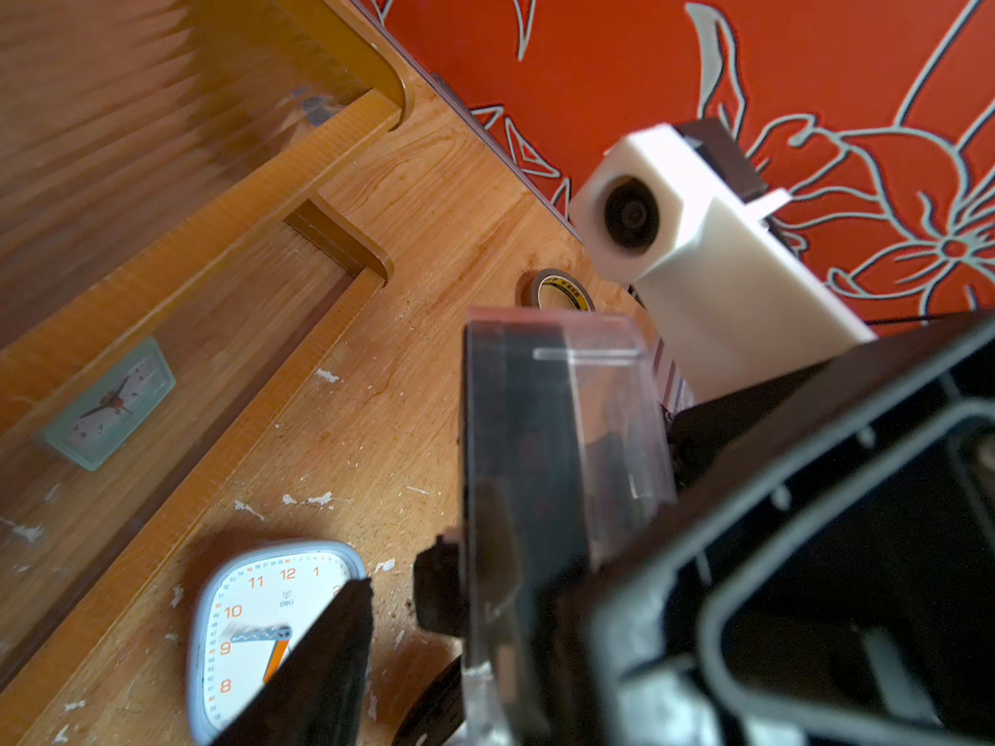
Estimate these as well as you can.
Operator: What about the light-blue clock seen at column 96, row 423, within 330 millimeters of the jaw tips? (Y/N)
Robot: Y.
